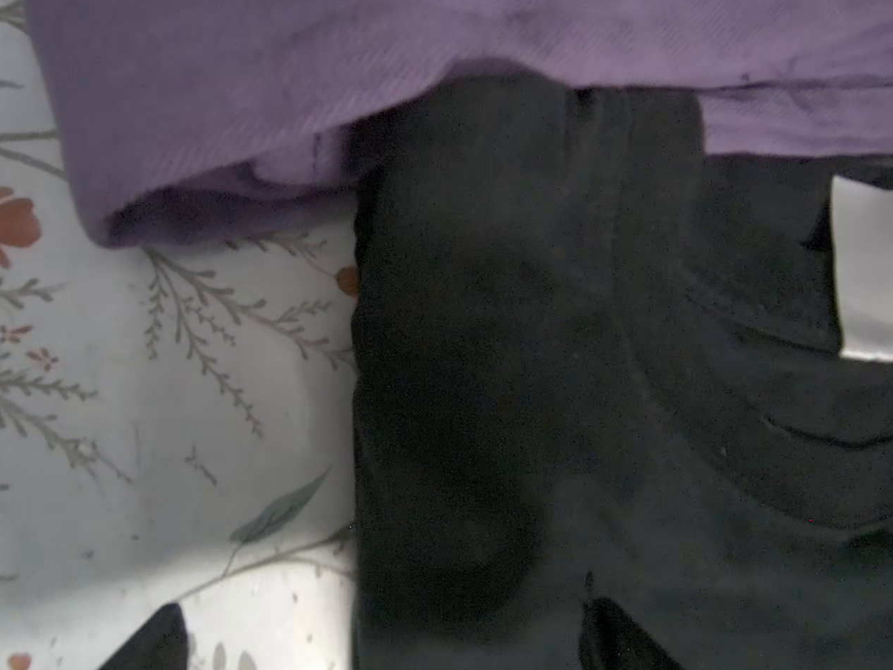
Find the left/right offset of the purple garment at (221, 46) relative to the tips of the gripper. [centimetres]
2.8 centimetres to the left.

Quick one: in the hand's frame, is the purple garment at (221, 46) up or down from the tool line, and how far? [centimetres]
9.6 centimetres up.

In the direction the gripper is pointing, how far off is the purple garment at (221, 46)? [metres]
0.037 metres.

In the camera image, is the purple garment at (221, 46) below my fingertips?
No.

